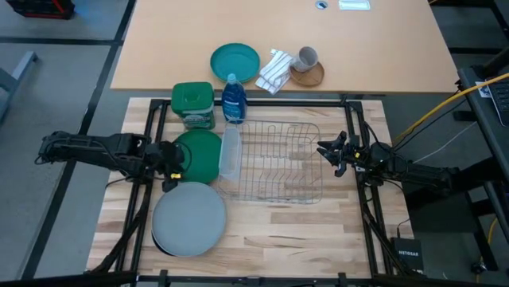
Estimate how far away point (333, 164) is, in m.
0.865
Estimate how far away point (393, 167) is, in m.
0.849
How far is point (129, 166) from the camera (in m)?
0.896
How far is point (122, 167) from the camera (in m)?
0.894
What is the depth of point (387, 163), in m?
0.836
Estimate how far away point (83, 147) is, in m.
0.721
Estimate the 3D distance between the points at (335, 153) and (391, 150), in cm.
17.0
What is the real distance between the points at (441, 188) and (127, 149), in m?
1.044
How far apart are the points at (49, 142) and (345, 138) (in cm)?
95.7
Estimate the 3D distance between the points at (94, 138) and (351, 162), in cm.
81.3
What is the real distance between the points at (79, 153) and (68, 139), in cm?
10.8
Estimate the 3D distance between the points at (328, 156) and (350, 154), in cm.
7.3
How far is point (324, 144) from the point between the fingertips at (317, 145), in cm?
2.8
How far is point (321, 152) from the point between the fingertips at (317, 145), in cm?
3.1
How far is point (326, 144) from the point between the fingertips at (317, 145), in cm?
3.5
